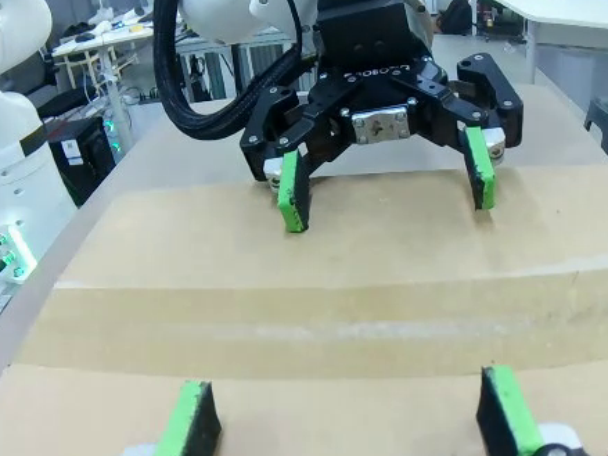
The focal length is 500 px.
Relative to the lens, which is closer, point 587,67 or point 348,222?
point 348,222

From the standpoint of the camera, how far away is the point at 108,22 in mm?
2077

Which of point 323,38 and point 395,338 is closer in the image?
point 395,338

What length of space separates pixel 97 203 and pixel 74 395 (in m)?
0.410

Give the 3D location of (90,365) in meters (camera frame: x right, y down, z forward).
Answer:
(-0.084, 0.053, 0.179)

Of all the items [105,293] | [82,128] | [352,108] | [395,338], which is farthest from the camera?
[82,128]

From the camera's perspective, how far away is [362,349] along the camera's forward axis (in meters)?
0.179

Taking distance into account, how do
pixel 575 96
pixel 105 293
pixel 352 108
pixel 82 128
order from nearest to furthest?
pixel 105 293 → pixel 352 108 → pixel 82 128 → pixel 575 96

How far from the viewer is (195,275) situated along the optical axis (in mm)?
225

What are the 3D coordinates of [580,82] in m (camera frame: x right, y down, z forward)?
(2.005, -1.076, 3.160)

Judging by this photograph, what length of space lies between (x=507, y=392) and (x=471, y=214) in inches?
5.38

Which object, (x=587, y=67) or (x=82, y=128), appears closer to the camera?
(x=82, y=128)

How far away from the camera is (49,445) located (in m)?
0.139

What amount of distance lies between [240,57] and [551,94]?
5.144ft

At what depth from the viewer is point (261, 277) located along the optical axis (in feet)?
0.717

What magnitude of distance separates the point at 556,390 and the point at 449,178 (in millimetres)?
152

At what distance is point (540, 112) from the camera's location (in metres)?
0.598

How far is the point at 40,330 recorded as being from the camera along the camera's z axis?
203 mm

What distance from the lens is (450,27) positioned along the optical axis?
4173 mm

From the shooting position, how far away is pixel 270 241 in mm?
239

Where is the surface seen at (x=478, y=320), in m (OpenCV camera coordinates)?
(0.067, 0.035, 0.182)

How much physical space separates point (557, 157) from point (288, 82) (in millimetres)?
340

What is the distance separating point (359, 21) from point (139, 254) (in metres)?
0.168
